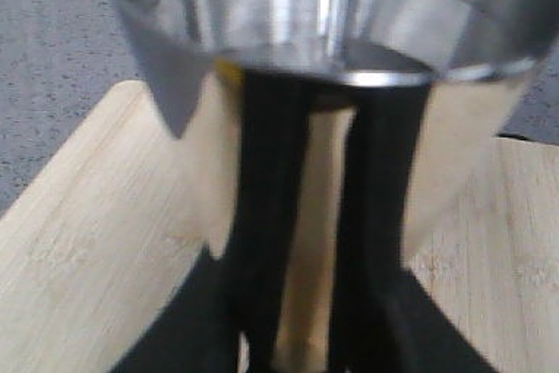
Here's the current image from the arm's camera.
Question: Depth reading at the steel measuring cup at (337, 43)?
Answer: ~9.3 cm

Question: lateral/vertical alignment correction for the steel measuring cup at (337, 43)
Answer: 0.5 cm right; 4.4 cm up

